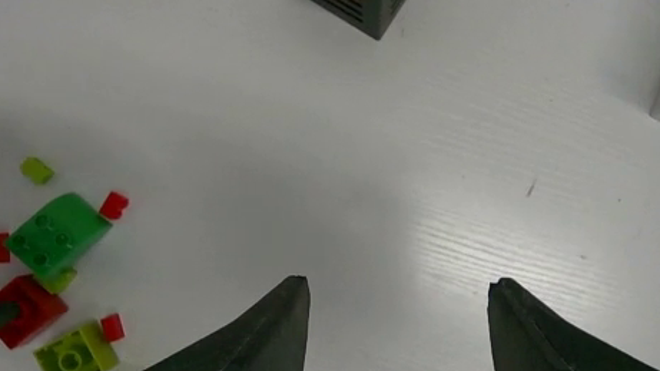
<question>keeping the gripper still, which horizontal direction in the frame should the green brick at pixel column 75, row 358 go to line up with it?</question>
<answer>right</answer>
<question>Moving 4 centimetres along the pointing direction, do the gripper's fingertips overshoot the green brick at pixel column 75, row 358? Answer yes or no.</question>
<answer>no</answer>
